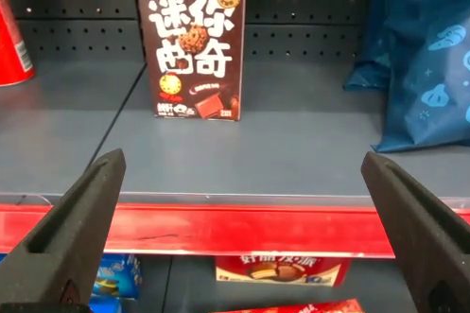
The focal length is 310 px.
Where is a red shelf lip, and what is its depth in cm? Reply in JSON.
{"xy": [225, 227], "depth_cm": 23.5}
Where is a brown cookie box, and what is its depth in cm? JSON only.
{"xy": [192, 57], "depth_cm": 29.7}
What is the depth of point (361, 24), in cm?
44.5
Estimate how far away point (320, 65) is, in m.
0.46
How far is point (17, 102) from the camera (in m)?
0.36
